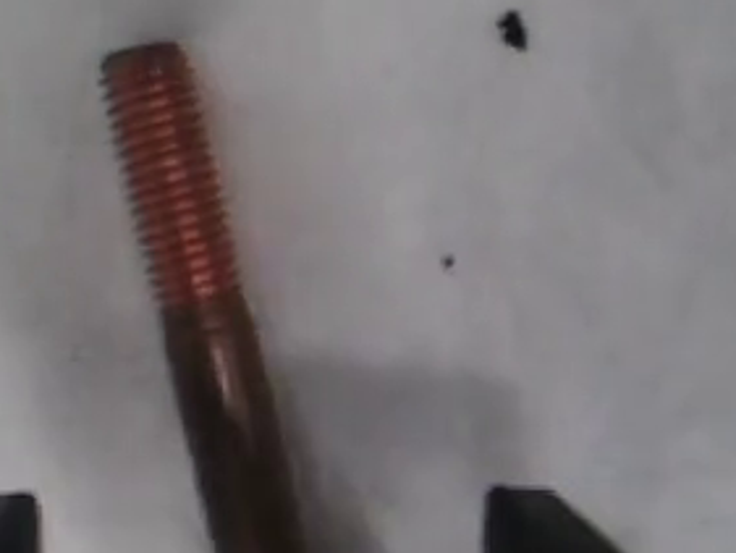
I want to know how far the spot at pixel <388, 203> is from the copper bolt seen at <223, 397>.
Somewhere around 27 millimetres.
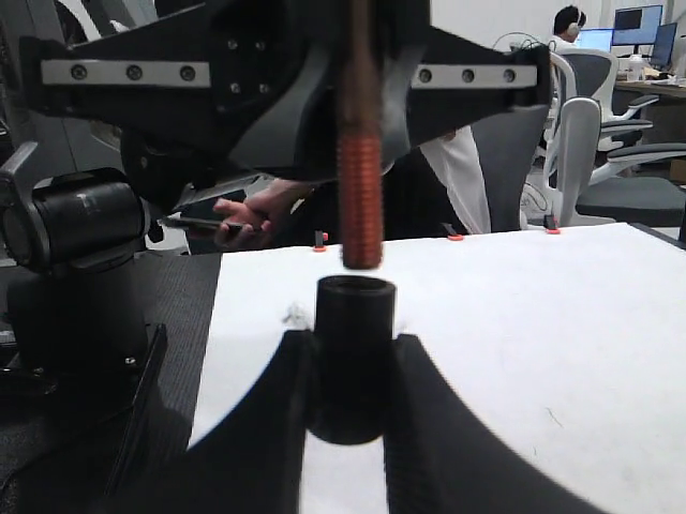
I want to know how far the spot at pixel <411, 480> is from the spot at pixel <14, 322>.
Somewhere around 445 millimetres.
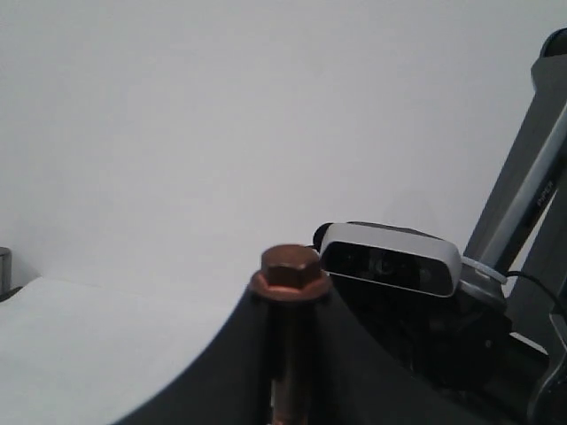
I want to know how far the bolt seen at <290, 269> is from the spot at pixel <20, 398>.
Somewhere around 498 millimetres.
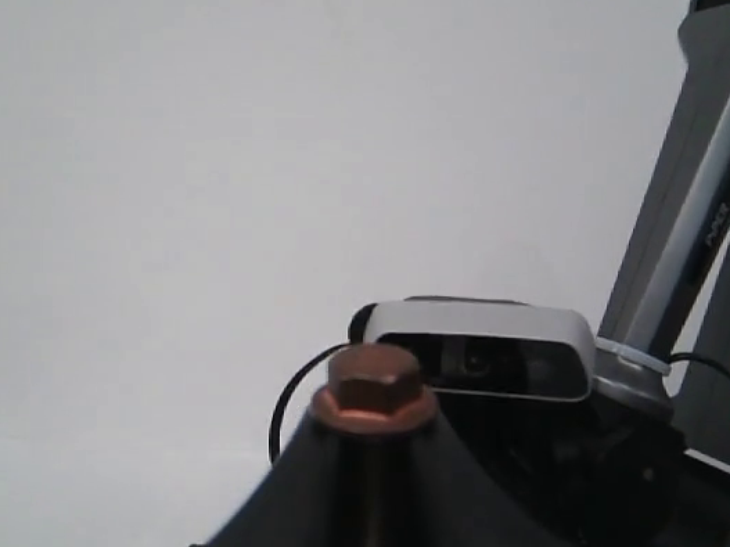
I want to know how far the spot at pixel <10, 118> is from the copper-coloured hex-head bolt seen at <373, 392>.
Somewhere around 686 millimetres.
